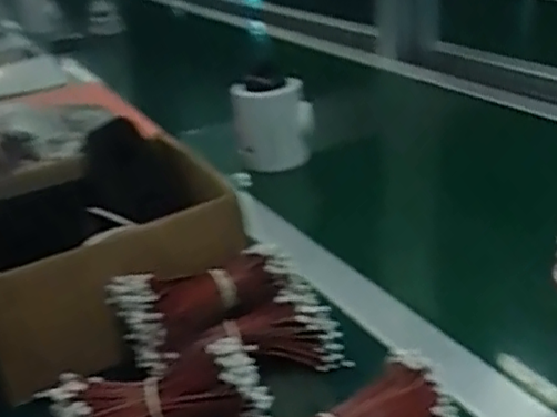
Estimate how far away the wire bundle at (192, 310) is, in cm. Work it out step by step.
Endpoints: (124, 327), (267, 258)
True span ≈ 11.5 cm
Apparent span = √((267 - 124)² + (327 - 258)²) = 159 px
Focal length ≈ 720 px
Depth = focal length × true span / apparent span = 720 × 11.5 / 159 = 52.1 cm
